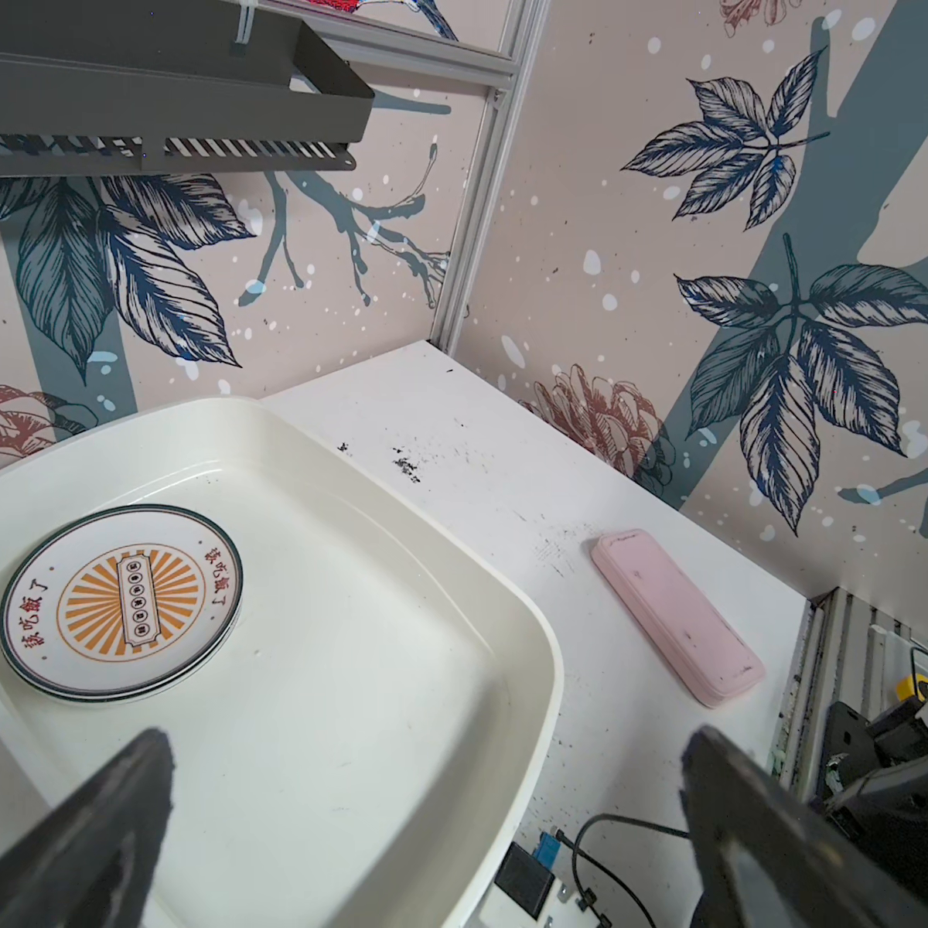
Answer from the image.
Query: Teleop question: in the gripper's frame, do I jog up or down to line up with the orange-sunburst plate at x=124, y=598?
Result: down
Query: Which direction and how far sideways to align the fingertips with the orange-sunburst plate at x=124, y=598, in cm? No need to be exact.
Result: 26 cm left
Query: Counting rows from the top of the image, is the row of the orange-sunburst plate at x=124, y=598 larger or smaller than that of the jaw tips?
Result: smaller
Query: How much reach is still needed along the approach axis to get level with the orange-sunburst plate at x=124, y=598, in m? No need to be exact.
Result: 0.29 m
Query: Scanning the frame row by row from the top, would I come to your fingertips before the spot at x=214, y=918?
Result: yes
